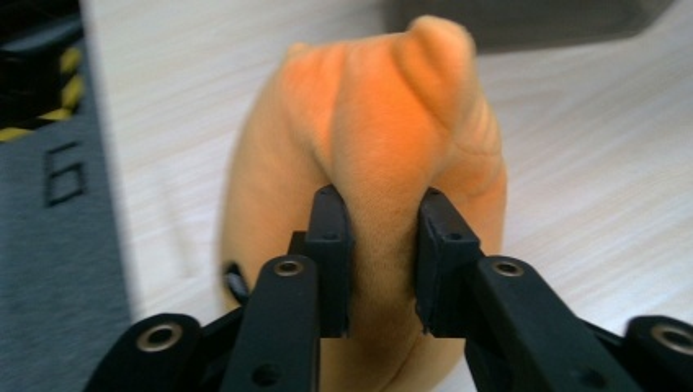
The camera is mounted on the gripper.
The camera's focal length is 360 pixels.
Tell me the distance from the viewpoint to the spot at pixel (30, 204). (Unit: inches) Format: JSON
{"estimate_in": 39.1}
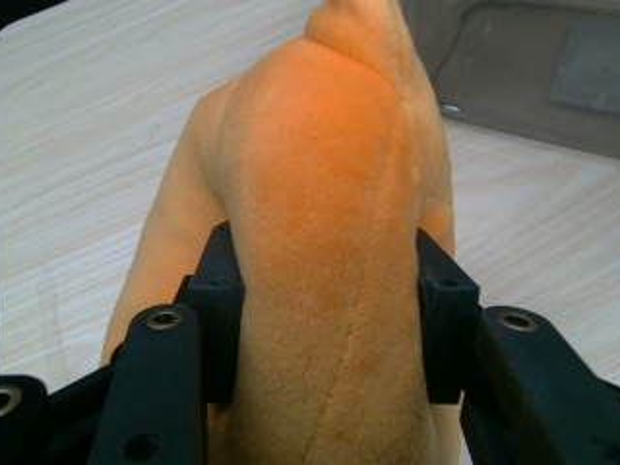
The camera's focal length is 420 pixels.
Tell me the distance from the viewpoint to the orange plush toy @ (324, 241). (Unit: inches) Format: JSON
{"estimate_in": 3.0}
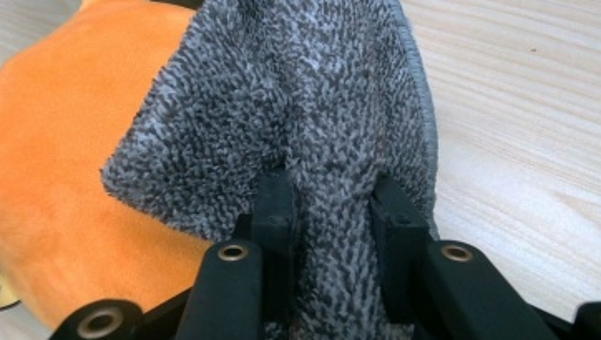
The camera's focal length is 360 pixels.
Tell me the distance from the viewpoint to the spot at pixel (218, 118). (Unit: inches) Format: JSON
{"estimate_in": 3.7}
